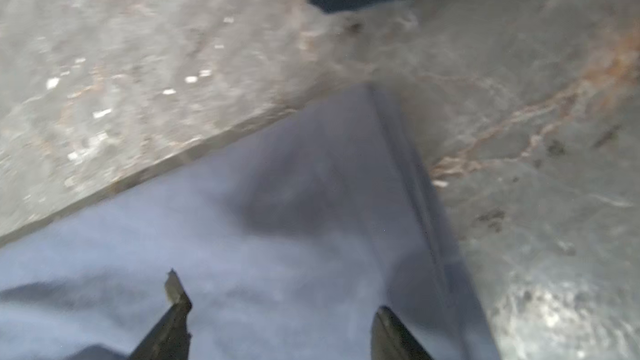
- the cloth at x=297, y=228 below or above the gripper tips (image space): above
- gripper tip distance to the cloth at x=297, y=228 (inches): 1.2
